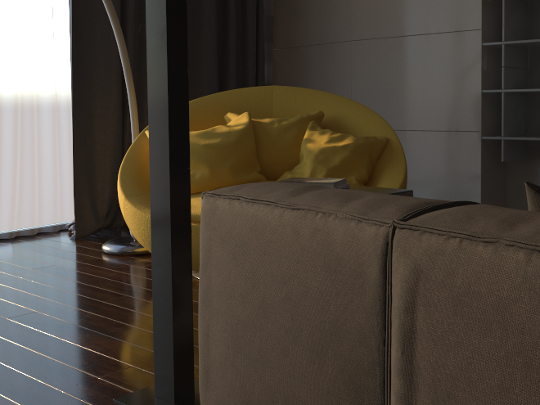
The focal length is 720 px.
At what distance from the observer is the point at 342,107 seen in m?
4.21

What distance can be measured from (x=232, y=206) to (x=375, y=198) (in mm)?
386

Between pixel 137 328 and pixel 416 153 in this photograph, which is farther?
pixel 416 153

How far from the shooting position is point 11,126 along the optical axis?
16.3ft

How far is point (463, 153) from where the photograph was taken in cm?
492

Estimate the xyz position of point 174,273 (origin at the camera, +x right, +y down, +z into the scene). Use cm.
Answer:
(-27, 20, 210)

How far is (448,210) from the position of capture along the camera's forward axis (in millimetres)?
1247

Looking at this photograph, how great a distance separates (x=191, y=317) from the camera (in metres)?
2.16

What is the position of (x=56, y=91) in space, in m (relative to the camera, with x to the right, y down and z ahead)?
(-1.50, -0.79, 5.26)

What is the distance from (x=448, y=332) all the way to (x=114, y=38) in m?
4.36

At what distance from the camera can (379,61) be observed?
5.36 m

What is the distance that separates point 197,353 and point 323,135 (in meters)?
1.65

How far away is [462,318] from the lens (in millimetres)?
1099

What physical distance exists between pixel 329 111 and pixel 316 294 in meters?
2.93

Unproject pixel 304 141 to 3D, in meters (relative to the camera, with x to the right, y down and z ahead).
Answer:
(0.19, -0.33, 3.90)

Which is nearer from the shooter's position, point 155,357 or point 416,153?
point 155,357

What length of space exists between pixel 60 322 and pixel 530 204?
2246 mm

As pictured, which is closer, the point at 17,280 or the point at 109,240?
the point at 17,280

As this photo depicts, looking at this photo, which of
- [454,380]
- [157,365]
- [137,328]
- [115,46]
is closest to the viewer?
[454,380]

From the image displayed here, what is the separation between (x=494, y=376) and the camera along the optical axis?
41.1 inches

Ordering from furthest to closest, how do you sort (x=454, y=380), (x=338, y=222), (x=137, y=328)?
(x=137, y=328), (x=338, y=222), (x=454, y=380)

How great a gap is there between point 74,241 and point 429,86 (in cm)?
265

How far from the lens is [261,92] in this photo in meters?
4.37
